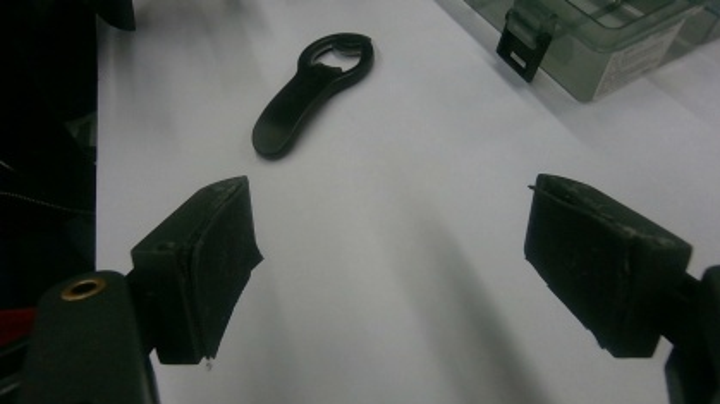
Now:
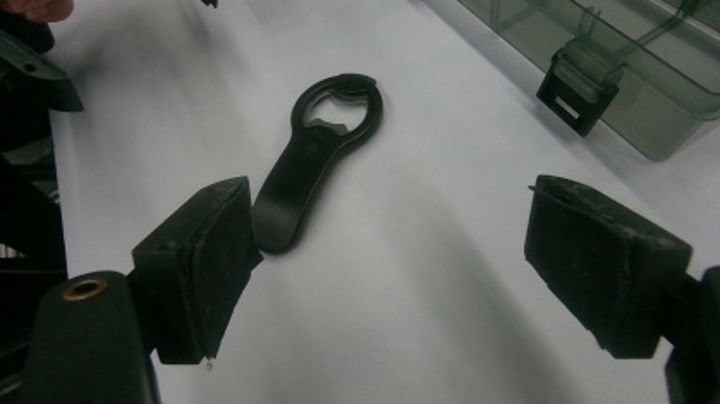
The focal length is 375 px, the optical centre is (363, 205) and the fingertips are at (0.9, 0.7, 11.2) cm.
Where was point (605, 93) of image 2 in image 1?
[541, 39]
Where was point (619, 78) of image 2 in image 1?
[552, 28]
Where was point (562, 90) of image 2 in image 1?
[514, 44]
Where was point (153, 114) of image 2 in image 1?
[185, 59]
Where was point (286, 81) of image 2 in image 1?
[298, 37]
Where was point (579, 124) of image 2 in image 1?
[525, 71]
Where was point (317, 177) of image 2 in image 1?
[311, 102]
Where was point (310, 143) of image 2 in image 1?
[310, 77]
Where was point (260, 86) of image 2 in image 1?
[276, 41]
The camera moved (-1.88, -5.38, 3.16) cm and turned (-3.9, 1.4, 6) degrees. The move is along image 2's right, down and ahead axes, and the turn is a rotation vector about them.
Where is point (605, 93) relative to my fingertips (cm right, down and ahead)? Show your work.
Match in image 1: (541, 39)
Lens distortion: small
Corrected for the turn = (541, 39) rotated by (3.9, -1.4, -6) degrees = (516, -8)
Shift in y = -8 - 93 = -101 px
Pixels from centre = -8 - 205 = -213 px
Depth = (focal length * move down - pixels from centre * move ahead) / shift = (375 * (-5.38) - (-213) * 3.16) / (-101) = (-2017.5 - (-673.08)) / (-101) = -1344.42 / (-101) = 13.3 cm
Right of the camera = (x - centre x) * depth / focal length = (605 - 363) * 13.3 / 375 = 8.6 cm
Down from the camera = (y - centre y) * depth / focal length = (93 - 205) * 13.3 / 375 = -4.0 cm
From the fingertips = (right, down, depth) - fingertips = (8.6, -4.0, 13.3) - (0.9, 0.7, 11.2) = (7.7, -4.7, 2.1) cm
Between the fingers? no
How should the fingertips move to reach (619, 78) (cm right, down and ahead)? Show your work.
Match in image 1: (552, 28)
Lens distortion: small
Corrected for the turn = (552, 28) rotated by (3.9, -1.4, -6) degrees = (526, -21)
Shift in y = -21 - 78 = -99 px
Pixels from centre = -21 - 205 = -226 px
Depth = (focal length * move down - pixels from centre * move ahead) / shift = (375 * (-5.38) - (-226) * 3.16) / (-99) = (-2017.5 - (-714.16)) / (-99) = -1303.34 / (-99) = 13.2 cm
Right of the camera = (x - centre x) * depth / focal length = (619 - 363) * 13.2 / 375 = 9.0 cm
Down from the camera = (y - centre y) * depth / focal length = (78 - 205) * 13.2 / 375 = -4.5 cm
From the fingertips = (right, down, depth) - fingertips = (9.0, -4.5, 13.2) - (0.9, 0.7, 11.2) = (8.1, -5.2, 2.0) cm
Between the fingers? no
